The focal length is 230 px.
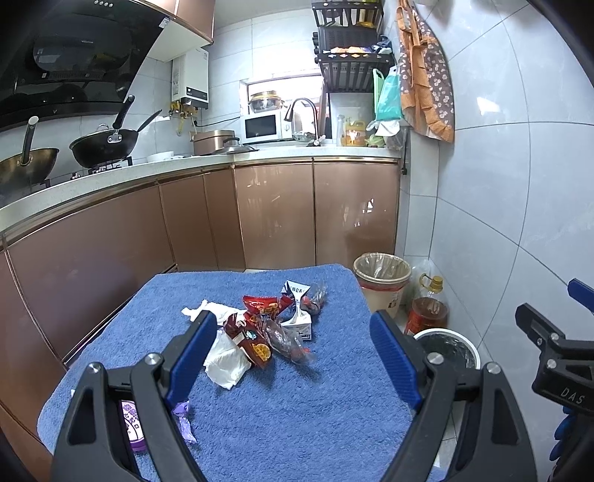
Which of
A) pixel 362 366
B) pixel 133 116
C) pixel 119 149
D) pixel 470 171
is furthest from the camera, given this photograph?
pixel 133 116

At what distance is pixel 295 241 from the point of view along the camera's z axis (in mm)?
1320

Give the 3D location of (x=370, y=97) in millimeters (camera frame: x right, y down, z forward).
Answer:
(566, -1140, 1356)

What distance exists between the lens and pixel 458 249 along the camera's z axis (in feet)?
2.287

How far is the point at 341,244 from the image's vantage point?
50.21 inches

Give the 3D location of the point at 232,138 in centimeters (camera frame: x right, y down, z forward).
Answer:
(-43.0, -76.8, 140.3)

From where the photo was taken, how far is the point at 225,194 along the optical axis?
1.149m

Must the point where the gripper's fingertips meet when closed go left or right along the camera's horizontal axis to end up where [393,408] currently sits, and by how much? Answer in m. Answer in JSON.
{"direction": "right", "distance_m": 0.133}

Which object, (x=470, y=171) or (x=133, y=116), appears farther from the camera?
(x=133, y=116)

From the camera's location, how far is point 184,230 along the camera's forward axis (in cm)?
84.2

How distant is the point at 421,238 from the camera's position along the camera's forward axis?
98.6 cm

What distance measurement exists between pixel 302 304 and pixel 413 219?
0.813 meters

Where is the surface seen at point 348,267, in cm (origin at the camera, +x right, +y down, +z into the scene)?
(31.7, 10.2, 132.5)

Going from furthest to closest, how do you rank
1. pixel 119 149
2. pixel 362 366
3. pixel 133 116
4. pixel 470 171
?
pixel 133 116 → pixel 119 149 → pixel 470 171 → pixel 362 366

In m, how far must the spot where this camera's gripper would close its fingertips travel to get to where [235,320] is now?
0.207

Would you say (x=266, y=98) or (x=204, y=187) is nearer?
(x=204, y=187)

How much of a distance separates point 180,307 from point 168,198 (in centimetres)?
45.9

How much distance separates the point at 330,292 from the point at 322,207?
0.785 m

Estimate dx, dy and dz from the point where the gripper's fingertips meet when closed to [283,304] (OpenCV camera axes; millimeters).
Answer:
(-20, 68, 288)

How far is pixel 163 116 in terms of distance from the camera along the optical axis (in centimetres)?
120.3

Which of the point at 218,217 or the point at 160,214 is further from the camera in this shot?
the point at 218,217

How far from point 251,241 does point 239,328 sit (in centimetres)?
109.1

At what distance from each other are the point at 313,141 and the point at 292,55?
82.4 centimetres

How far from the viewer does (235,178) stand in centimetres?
123.3

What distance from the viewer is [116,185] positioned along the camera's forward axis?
487mm

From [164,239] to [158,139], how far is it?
982 millimetres

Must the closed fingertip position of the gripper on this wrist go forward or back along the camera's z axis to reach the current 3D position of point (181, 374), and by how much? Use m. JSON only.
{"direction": "back", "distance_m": 0.062}
